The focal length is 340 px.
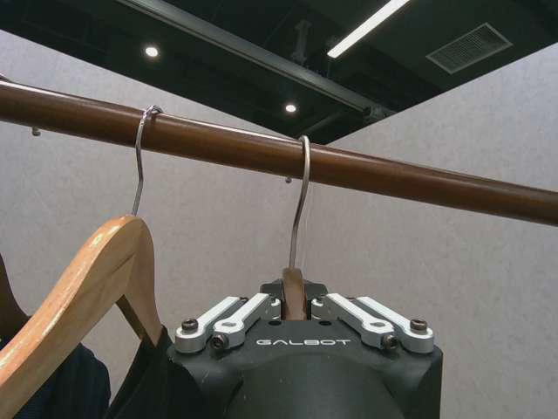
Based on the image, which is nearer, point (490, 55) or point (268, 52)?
point (490, 55)

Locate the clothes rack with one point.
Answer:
(366, 171)

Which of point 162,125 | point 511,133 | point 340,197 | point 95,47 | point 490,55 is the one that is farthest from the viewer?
point 95,47

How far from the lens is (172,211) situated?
1828 millimetres

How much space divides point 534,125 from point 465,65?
2.41m

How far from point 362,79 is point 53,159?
3.46 m

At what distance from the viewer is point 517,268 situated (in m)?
1.02

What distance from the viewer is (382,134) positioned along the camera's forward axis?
167.0 centimetres

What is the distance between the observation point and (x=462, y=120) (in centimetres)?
131.3

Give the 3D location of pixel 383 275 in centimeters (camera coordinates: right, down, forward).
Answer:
(47.1, 27.9, 148.5)

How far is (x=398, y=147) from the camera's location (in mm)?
1563

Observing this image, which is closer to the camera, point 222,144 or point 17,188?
point 222,144

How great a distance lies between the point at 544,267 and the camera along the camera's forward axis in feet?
3.15

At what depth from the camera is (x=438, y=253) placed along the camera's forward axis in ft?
4.17

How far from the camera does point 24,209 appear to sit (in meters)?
1.53

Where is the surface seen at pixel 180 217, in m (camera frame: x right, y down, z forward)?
(-0.513, 0.034, 1.843)

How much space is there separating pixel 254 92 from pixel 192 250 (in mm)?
3825

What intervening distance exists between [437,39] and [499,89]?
6.576 ft
